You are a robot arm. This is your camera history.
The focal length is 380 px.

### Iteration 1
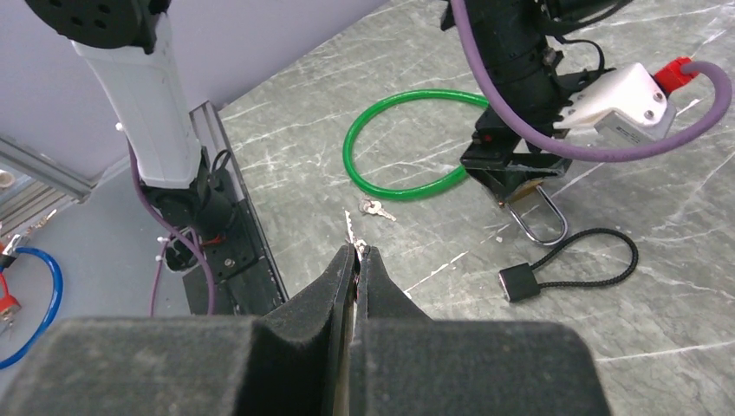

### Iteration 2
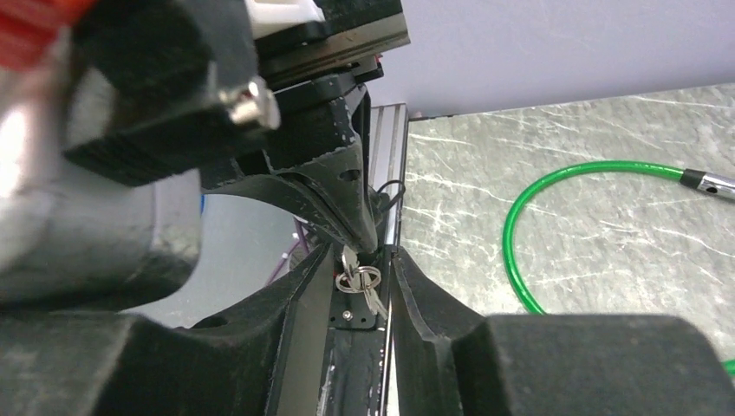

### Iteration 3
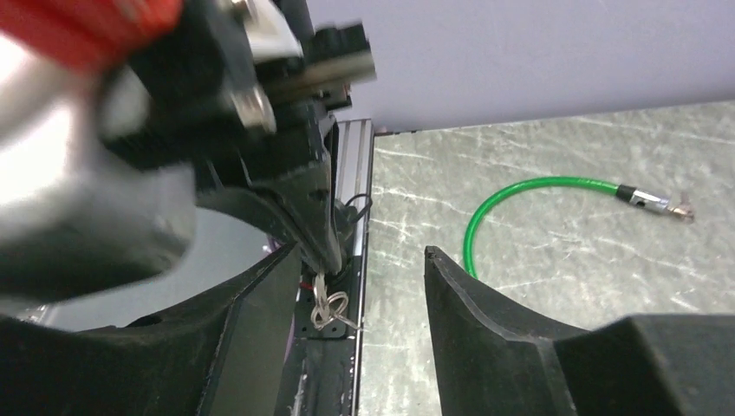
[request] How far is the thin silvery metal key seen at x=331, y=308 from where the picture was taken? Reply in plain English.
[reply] 495 millimetres, roughly.
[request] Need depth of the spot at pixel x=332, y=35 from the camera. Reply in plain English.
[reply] Around 100 millimetres.
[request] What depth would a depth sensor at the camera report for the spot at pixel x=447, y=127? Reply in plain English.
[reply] 694 millimetres or so.
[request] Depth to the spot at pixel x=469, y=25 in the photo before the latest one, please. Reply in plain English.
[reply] I'd say 529 millimetres.
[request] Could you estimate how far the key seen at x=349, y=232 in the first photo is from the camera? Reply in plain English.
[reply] Around 495 millimetres.
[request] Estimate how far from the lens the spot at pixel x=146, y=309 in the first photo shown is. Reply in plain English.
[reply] Somewhere near 537 millimetres.
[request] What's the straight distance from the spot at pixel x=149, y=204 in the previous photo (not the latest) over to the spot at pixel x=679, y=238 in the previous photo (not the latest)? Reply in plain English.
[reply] Close to 532 millimetres.
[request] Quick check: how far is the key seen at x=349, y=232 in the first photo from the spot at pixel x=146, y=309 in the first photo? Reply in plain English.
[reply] Estimated: 319 millimetres.
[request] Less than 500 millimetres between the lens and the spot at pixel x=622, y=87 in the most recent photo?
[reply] No
